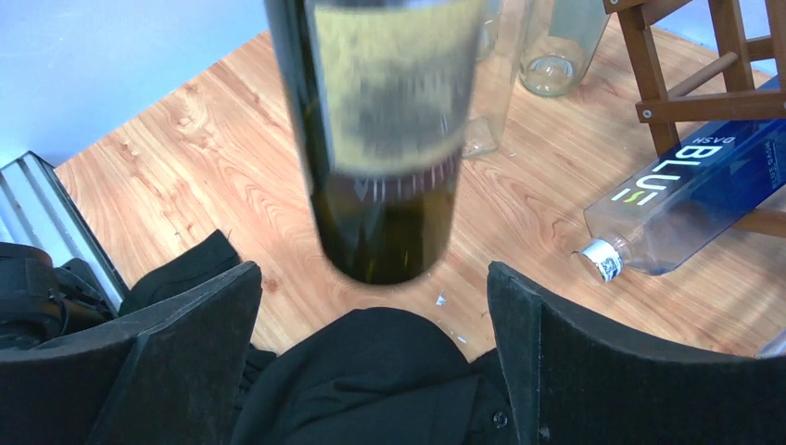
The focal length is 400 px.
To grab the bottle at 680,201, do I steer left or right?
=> Right
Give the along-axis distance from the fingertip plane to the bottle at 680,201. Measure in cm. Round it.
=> ~12 centimeters
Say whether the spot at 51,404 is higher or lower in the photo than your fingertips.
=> Lower
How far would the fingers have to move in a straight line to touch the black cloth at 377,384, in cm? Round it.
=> ~20 centimeters
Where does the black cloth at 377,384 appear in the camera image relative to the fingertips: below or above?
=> Below
